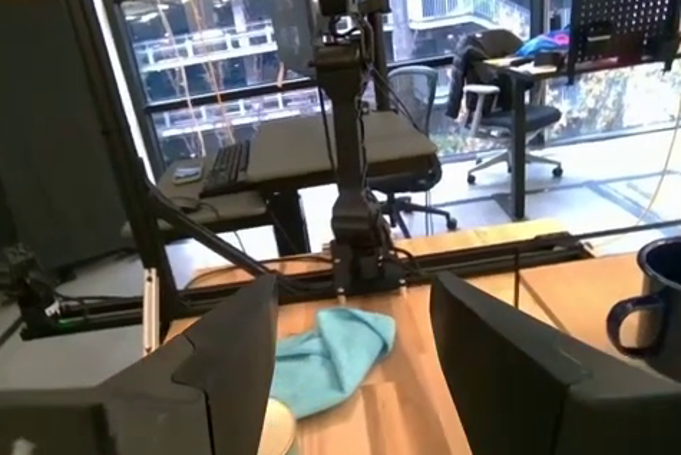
the handle located at (645,303) from fingertips, gripper axes = right by 25 centimetres, down by 14 centimetres and forward by 22 centimetres
